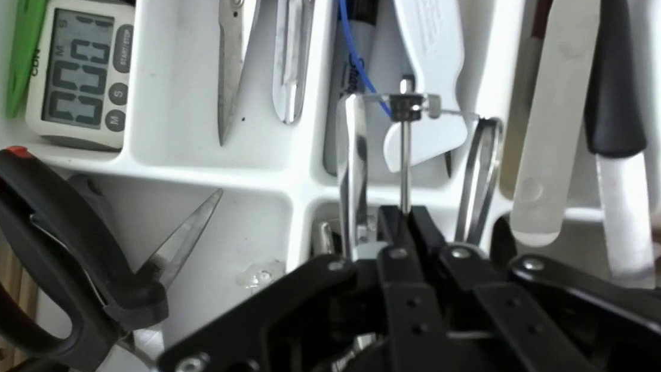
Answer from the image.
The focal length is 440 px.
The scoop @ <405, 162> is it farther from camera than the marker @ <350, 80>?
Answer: Nope.
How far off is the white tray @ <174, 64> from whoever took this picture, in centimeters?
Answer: 25.2
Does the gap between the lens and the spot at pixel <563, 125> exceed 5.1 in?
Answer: Yep.
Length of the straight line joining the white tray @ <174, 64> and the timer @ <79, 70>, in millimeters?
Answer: 53
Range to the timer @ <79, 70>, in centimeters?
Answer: 24.6
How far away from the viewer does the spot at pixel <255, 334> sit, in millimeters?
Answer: 93
